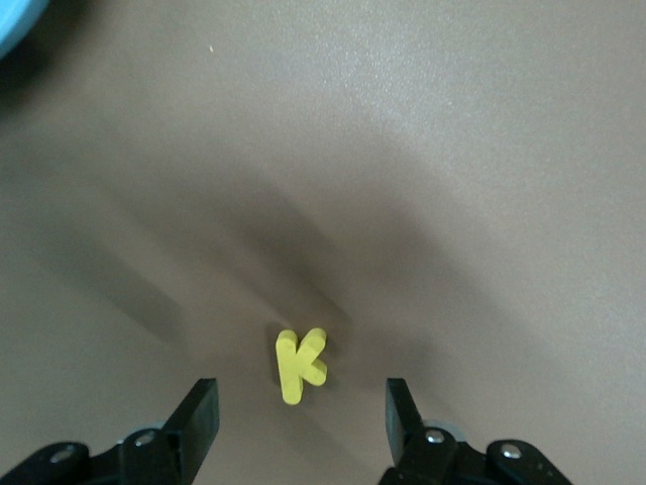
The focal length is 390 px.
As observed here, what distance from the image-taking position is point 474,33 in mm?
138

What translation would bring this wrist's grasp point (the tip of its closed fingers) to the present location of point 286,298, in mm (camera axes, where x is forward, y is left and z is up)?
(6, 7, 40)

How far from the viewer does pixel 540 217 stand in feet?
0.505

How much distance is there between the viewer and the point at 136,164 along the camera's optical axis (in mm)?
159

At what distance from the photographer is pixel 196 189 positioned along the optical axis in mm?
160

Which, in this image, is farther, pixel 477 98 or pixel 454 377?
pixel 454 377

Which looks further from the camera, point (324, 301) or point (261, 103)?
point (324, 301)

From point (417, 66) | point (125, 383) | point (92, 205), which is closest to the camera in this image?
point (417, 66)

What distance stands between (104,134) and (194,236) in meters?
0.054

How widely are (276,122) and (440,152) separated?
2.53 inches

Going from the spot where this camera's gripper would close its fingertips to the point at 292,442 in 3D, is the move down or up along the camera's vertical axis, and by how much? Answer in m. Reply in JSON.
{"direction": "down", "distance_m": 0.034}

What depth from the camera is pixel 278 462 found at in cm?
19.5

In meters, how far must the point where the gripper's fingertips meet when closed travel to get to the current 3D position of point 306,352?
0.018

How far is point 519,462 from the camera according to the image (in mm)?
98

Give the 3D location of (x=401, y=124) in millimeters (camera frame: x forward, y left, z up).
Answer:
(148, -28, 46)

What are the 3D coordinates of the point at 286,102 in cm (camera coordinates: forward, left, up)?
(14.9, 1.5, 5.5)

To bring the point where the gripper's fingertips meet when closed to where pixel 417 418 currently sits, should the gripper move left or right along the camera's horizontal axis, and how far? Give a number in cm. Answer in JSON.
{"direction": "right", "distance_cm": 3.9}

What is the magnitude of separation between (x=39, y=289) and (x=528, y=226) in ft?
0.705

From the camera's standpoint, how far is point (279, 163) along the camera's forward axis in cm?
15.5

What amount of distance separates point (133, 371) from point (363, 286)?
118 mm

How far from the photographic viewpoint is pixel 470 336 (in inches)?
6.68

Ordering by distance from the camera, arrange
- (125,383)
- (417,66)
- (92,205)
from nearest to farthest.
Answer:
(417,66) < (92,205) < (125,383)

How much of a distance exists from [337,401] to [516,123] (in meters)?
0.141

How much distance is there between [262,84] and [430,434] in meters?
0.132

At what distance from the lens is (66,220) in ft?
0.550

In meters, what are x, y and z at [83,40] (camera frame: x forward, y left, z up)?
(0.147, 0.092, 0.078)
